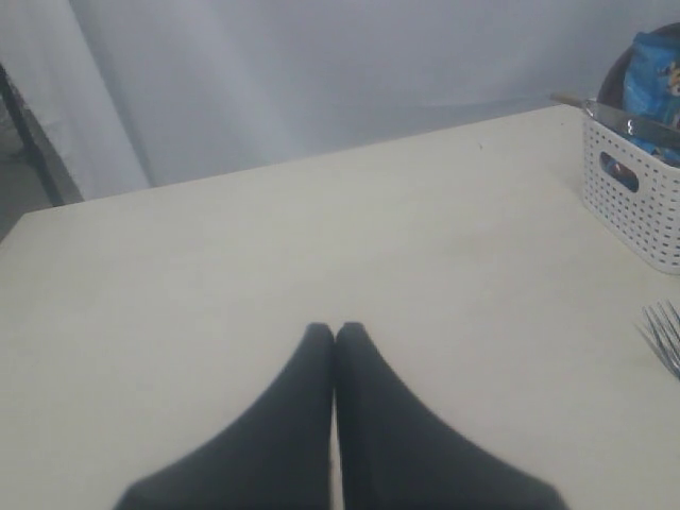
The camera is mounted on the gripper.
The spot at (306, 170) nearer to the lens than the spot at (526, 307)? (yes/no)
no
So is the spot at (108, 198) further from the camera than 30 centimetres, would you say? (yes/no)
yes
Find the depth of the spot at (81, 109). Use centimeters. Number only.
74.6
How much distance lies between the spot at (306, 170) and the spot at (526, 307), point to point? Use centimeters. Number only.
34.8
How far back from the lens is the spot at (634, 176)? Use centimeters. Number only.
40.2
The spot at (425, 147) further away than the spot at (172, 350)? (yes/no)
yes
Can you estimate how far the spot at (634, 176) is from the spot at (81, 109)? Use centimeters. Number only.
69.4
